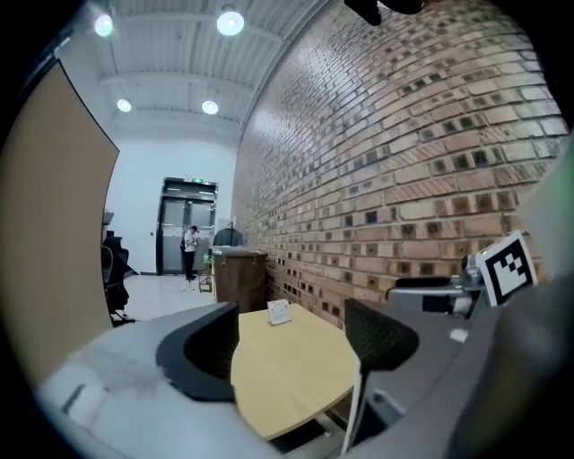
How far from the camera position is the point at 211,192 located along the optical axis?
414.0 centimetres

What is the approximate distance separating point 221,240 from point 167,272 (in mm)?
3263

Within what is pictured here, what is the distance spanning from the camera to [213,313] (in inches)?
2.45

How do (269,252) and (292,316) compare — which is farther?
(269,252)

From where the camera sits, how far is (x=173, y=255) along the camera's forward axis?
3523 millimetres

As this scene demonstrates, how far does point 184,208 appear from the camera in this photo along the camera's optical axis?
12.274 feet

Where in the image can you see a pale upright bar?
[355, 409]

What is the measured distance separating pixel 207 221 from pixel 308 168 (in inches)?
173.45

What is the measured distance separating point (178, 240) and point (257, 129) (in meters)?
4.023

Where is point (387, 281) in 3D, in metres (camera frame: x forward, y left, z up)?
(0.390, -0.333, -0.170)

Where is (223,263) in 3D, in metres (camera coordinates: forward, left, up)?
(0.887, 0.472, -0.218)

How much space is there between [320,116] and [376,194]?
666mm

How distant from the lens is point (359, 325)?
0.219ft

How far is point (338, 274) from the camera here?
0.581 m

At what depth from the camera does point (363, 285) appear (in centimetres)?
47.0

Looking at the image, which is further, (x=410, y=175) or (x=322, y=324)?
(x=322, y=324)

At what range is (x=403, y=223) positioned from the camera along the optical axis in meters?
0.362

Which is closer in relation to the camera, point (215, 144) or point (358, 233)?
point (358, 233)
